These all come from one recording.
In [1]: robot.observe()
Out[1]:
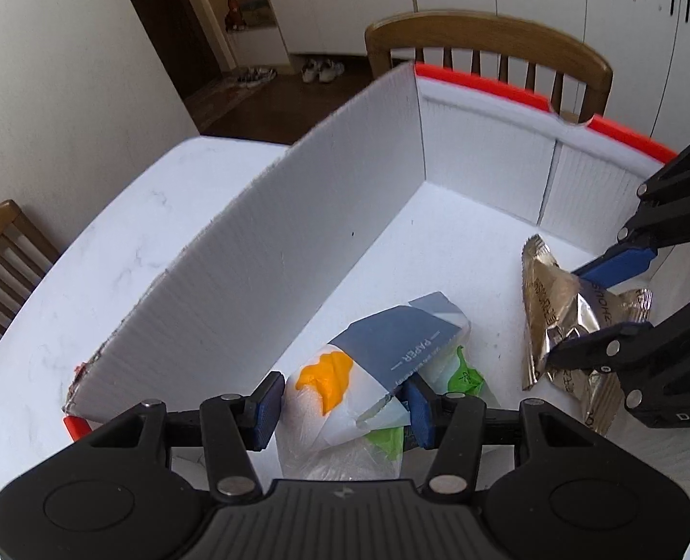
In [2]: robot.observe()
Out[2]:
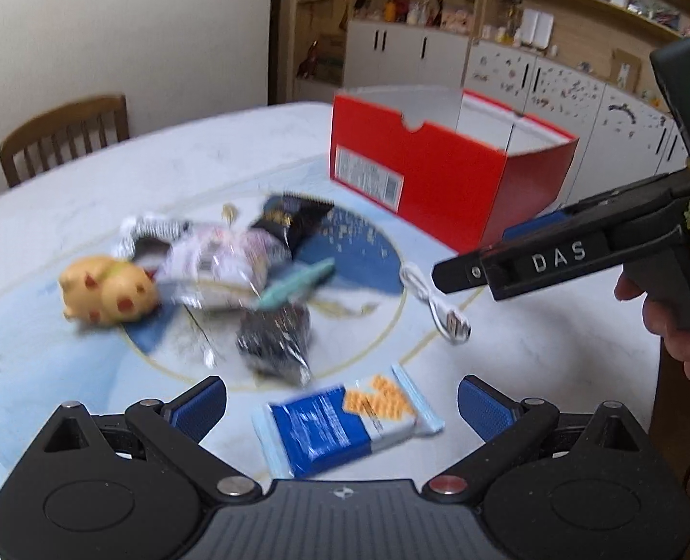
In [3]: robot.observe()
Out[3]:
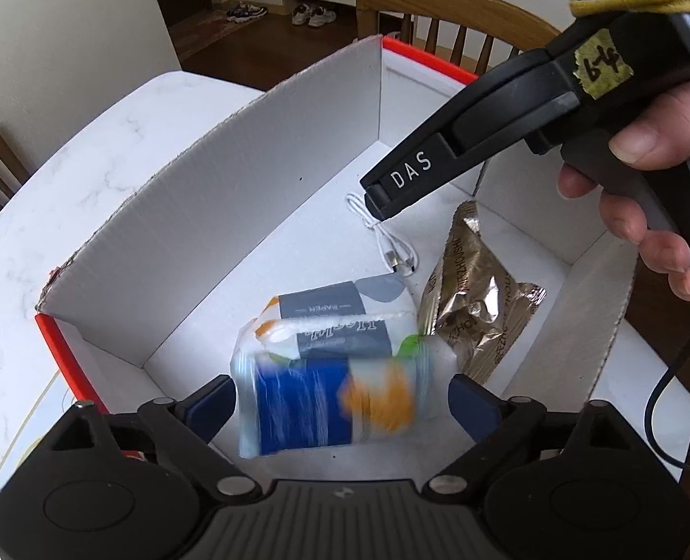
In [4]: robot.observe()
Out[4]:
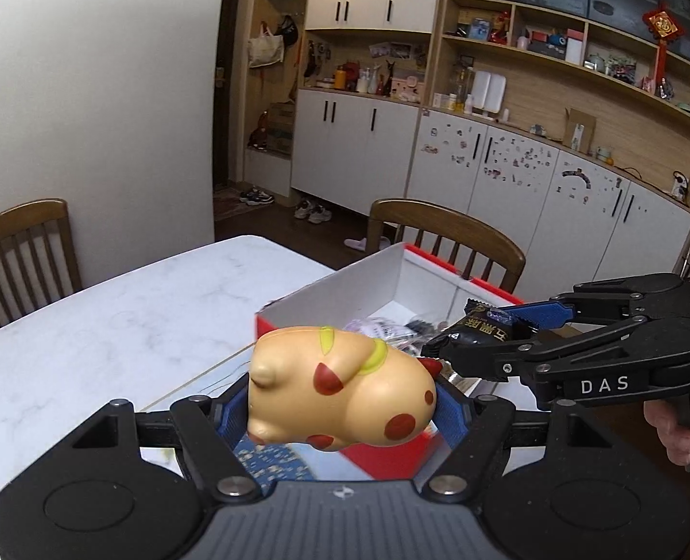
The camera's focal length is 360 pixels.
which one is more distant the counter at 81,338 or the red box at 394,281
red box
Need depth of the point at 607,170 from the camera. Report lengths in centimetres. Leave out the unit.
137.4
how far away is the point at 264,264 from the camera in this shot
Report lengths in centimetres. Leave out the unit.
64.9
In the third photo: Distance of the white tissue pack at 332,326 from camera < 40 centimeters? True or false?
True
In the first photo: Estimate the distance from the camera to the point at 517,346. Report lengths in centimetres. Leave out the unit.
19.9
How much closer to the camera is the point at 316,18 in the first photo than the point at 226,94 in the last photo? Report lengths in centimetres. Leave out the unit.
99.9
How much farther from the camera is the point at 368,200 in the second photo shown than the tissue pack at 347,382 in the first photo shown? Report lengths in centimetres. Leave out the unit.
26.2
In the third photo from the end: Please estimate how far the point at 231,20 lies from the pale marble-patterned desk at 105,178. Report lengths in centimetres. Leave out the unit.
101.6
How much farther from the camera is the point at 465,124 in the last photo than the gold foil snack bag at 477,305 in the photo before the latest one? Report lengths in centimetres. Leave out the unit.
159.1
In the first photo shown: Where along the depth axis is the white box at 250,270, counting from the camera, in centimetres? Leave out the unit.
17.9
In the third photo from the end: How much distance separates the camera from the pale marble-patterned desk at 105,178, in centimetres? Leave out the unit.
41.1
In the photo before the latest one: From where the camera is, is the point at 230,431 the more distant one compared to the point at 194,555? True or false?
True
